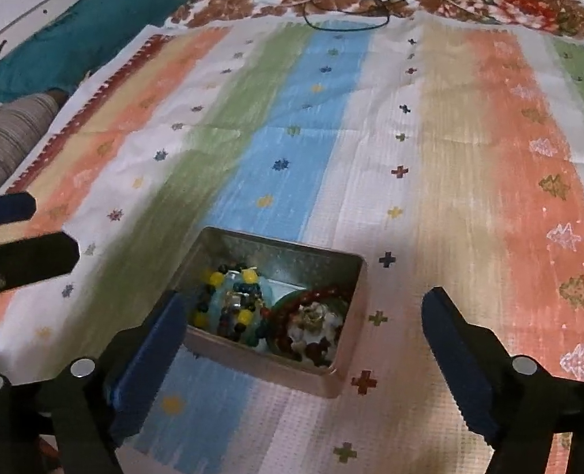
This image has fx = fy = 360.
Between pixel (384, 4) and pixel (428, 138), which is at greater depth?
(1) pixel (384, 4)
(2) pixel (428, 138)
1
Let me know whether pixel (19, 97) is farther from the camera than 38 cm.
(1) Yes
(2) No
1
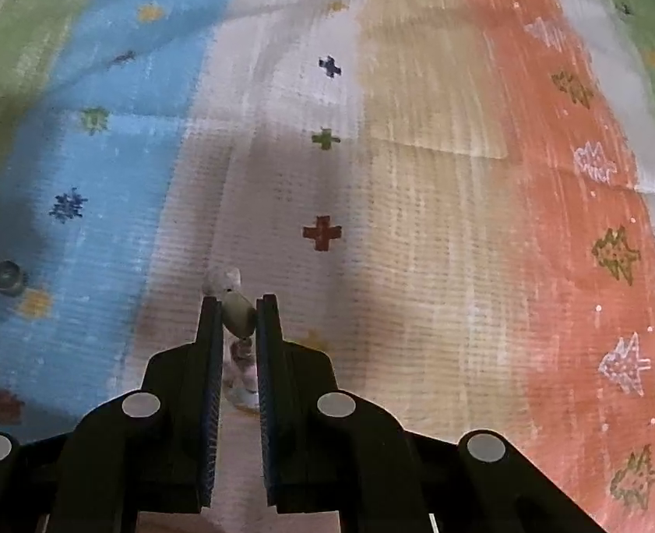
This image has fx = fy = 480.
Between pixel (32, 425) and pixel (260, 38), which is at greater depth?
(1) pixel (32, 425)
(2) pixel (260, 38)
2
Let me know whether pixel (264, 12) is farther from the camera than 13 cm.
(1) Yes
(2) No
1
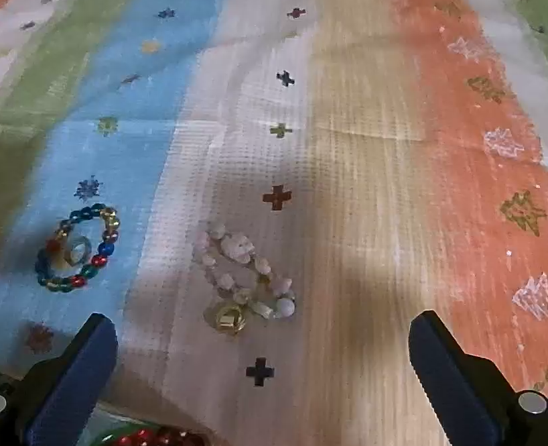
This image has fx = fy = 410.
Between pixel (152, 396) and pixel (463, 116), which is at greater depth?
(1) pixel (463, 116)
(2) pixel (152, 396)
1
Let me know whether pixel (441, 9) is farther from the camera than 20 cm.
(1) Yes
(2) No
1
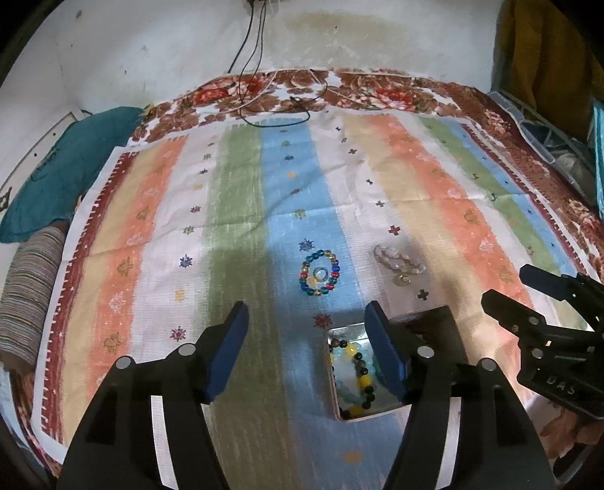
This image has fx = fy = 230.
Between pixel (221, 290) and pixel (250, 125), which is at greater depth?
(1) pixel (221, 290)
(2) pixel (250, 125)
2
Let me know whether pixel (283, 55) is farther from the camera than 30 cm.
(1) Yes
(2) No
1
